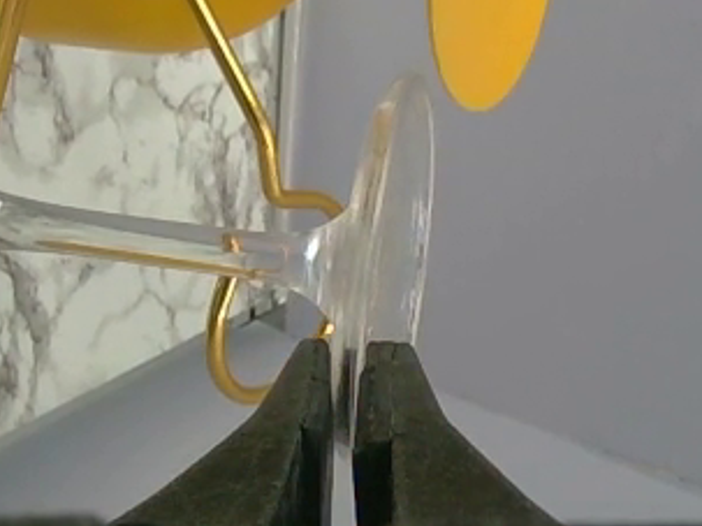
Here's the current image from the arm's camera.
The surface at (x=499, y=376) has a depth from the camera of 0.688 metres.
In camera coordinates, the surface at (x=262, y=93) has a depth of 0.668 metres.
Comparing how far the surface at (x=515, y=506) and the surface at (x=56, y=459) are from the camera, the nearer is the surface at (x=515, y=506).
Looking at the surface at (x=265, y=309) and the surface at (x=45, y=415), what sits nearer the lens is the surface at (x=45, y=415).
